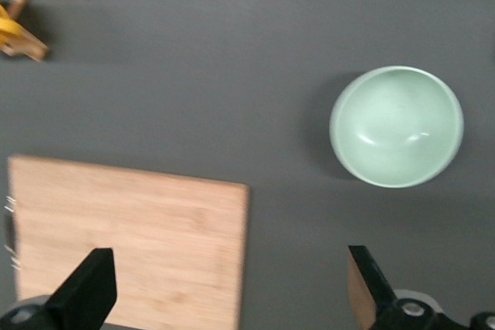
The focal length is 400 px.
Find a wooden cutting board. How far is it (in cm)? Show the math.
Position in the image: (173, 230)
Edge pixels: (16, 235), (242, 264)
Size in the image = √((242 - 16)² + (264 - 235)²) = 228 px
True size ≈ 33.3 cm
Depth = focal length · true size / size in the image = 400 · 33.3 / 228 = 58.4 cm
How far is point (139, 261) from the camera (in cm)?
55.4
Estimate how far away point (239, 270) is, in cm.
53.6
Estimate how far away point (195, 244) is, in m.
0.535
